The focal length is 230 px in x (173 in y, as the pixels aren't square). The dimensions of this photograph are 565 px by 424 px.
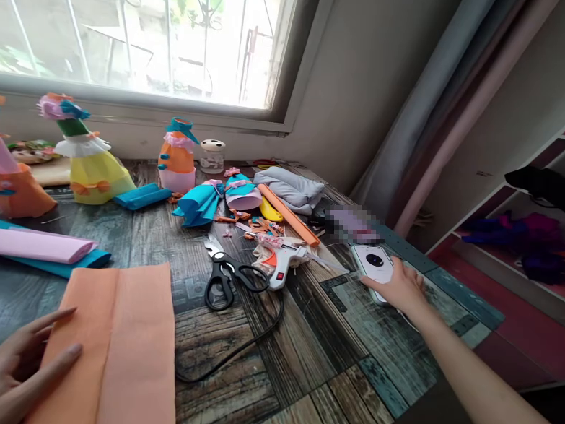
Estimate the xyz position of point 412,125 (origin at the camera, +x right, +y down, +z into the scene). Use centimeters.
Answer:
(46.3, -40.9, 73.0)

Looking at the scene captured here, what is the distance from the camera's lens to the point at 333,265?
0.458 meters

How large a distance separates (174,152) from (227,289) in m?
0.396

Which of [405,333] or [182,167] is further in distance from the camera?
[182,167]

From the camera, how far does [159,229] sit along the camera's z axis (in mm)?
467

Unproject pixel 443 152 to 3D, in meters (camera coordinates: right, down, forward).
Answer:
(0.587, -0.288, 0.754)

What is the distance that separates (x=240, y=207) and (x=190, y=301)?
10.67 inches

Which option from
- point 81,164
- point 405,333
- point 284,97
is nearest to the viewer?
point 405,333

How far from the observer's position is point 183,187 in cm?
56.3

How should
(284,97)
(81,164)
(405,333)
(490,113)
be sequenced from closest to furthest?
(405,333)
(81,164)
(284,97)
(490,113)

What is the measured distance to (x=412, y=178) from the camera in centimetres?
87.3

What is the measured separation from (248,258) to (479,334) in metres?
0.421

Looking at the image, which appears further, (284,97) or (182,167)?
(284,97)

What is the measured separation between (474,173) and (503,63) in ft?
1.995

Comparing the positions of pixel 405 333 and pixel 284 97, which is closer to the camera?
pixel 405 333

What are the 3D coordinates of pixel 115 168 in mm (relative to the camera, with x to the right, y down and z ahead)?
(-340, -121, 474)

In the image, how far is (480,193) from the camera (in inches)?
39.33

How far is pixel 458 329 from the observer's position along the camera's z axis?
15.35 inches

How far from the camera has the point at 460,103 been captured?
2.158 feet

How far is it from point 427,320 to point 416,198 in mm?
726

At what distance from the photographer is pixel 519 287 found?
947 mm

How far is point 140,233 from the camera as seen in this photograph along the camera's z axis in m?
0.449

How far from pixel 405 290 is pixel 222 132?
0.752 meters
